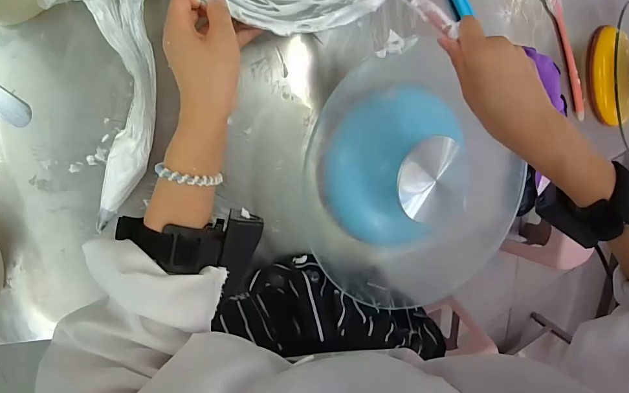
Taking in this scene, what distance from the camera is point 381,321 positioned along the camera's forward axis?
406mm

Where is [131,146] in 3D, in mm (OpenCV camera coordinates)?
(-176, -47, 354)

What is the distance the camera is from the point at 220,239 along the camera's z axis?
30.6cm

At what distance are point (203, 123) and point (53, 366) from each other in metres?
0.215

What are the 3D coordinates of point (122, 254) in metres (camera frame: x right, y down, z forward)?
(-0.133, 0.043, 0.256)

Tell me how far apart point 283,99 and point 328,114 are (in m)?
0.051

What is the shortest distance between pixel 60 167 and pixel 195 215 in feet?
0.639

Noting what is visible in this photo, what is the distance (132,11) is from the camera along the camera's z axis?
310mm

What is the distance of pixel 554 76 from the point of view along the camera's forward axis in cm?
47.1

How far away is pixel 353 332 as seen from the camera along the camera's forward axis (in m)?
0.377

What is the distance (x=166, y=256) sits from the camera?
0.272 metres

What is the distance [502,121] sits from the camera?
25.8 cm

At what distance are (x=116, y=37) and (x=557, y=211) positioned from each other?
0.424 m

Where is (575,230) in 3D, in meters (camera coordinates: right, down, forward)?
(0.228, 0.034, 0.290)

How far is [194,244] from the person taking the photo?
0.929 ft

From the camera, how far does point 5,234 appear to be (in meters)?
0.352

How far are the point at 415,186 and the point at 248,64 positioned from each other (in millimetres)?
217
